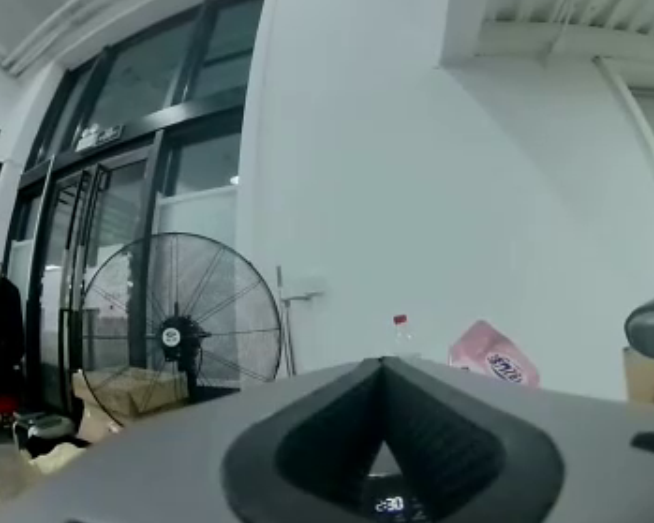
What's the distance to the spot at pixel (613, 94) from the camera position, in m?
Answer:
0.957 m
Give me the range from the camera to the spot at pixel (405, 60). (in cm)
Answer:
127.3 cm
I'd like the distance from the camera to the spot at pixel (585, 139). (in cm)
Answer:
98.6 cm
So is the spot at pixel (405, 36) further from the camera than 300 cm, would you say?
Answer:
no
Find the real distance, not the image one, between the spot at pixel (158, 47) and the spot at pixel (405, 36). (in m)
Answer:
2.874 m
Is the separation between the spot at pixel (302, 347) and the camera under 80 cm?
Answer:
no
